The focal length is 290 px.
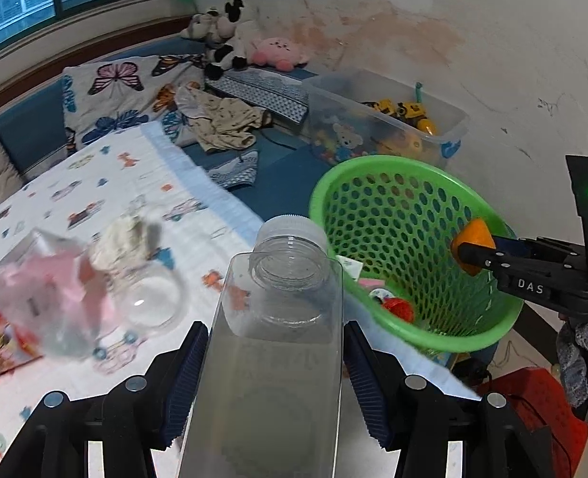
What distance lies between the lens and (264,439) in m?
0.076

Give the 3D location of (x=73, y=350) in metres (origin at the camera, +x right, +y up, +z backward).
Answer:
(-0.172, -0.086, -0.170)

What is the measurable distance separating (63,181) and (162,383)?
439 millimetres

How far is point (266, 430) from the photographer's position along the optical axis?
0.079 metres

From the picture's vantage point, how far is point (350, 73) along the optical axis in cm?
91.8

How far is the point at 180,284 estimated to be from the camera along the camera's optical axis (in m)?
0.242

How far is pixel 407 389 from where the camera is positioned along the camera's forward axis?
7.2 centimetres

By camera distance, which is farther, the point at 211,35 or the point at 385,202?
the point at 211,35

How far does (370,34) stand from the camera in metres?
0.789

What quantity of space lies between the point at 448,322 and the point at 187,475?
41.8 cm

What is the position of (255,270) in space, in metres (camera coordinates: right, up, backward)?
(-0.016, -0.013, -0.123)

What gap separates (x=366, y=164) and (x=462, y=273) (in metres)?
0.212

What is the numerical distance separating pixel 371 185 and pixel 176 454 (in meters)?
0.374

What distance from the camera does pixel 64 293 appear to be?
18.1cm

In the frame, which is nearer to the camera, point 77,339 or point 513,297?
point 77,339

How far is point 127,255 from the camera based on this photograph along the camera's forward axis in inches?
8.73

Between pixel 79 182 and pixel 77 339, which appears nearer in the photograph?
pixel 77 339
